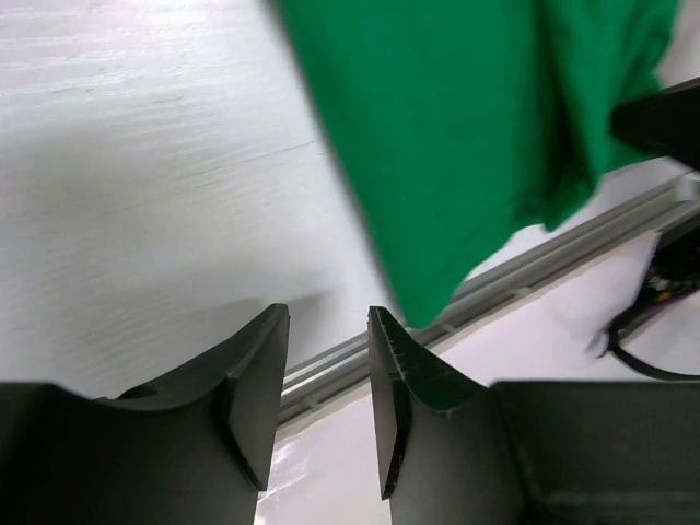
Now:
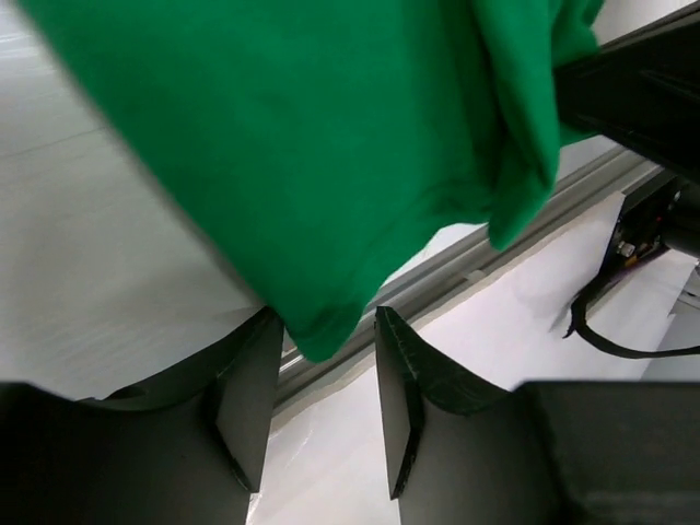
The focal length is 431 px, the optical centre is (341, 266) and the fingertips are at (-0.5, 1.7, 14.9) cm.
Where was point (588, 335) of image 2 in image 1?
[624, 356]
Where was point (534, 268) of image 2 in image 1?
[573, 291]
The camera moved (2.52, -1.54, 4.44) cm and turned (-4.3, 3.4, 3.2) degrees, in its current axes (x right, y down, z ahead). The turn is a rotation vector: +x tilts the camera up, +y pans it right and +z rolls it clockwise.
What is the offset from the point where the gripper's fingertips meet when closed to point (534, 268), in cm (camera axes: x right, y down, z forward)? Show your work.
Same point in image 1: (573, 291)
Lens distortion: small
Corrected for the turn = (573, 291) rotated by (4.3, -3.4, -3.2) degrees = (541, 246)
Shift in y = 246 - 268 = -22 px
Pixels from centre = 246 - 266 = -20 px
Depth = (focal length · move down - pixels from centre · move ahead) / shift = (431 · (-1.54) - (-20) · 4.44) / (-22) = (-663.74 - (-88.8)) / (-22) = -574.94 / (-22) = 26.1 cm
Right of the camera = (x - centre x) · depth / focal length = (534 - 341) · 26.1 / 431 = 11.7 cm
Down from the camera = (y - centre y) · depth / focal length = (268 - 266) · 26.1 / 431 = 0.1 cm
Offset = (right, down, depth) - fingertips = (11.7, 0.1, 26.1) - (-0.5, 1.7, 14.9) = (12.2, -1.6, 11.2) cm
If I closed now, would that point be between the fingertips? no
